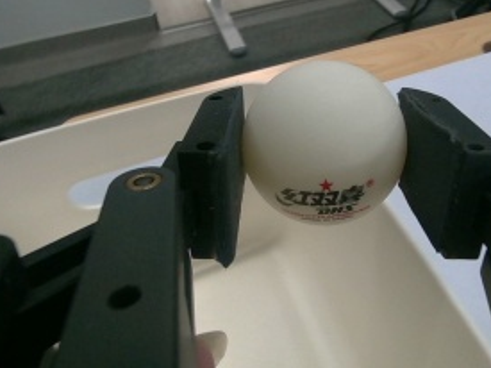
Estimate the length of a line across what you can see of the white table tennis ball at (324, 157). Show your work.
True size: about 4.4 cm
Edge pixels: (324, 61), (324, 224)
Apparent size = 224 - 61 = 163 px
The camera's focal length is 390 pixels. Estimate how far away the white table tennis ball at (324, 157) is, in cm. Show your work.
Distance = focal length * true size / apparent size = 390 * 4.4 / 163 = 10.5 cm
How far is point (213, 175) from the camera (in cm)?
8.1
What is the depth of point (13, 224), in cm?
19.6
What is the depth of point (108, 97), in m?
1.38
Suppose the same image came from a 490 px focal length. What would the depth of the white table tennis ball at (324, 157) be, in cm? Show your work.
Distance = focal length * true size / apparent size = 490 * 4.4 / 163 = 13.2 cm
